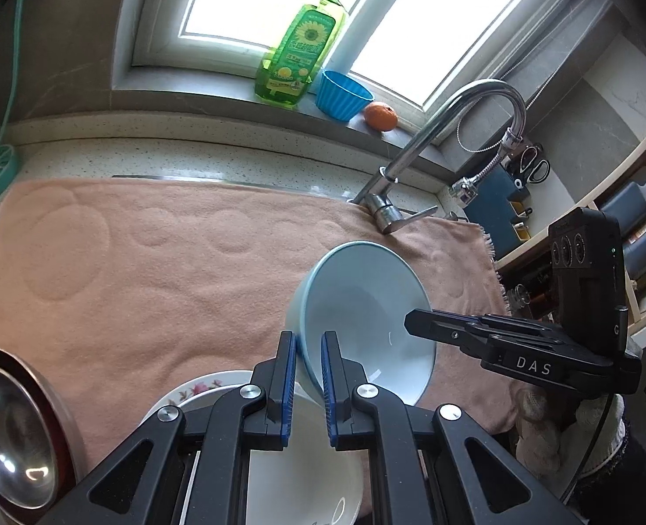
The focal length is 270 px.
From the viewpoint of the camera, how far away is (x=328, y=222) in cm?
38.3

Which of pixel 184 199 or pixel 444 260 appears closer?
pixel 184 199

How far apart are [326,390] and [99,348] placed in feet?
0.716

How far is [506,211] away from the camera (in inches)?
21.83

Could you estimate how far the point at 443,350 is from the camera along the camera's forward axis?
1.216 feet

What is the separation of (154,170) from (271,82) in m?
0.231

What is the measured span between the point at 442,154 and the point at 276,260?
24.76 inches

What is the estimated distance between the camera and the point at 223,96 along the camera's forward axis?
0.349 m

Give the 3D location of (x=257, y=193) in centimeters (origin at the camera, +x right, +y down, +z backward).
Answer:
(-8.7, -9.4, -34.6)

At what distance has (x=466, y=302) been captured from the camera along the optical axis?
45.4cm

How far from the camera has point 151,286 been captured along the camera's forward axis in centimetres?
22.1

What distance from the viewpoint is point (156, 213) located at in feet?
0.855

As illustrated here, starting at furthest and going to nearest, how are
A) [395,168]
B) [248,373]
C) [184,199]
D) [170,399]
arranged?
[395,168], [184,199], [248,373], [170,399]

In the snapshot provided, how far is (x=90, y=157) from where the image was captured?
0.276m

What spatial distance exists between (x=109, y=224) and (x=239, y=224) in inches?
6.18

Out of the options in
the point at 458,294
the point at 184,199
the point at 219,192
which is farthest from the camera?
the point at 458,294

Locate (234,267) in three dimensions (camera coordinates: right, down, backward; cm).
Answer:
(-9.4, 0.6, -27.6)

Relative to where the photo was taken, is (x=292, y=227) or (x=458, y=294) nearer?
(x=292, y=227)

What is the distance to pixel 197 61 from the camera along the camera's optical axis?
350 millimetres

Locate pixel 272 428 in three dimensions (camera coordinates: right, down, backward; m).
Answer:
(-0.014, 0.048, -0.067)

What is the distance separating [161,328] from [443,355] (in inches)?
14.86

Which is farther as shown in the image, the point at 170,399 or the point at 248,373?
the point at 248,373

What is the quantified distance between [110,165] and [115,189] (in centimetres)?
9.7
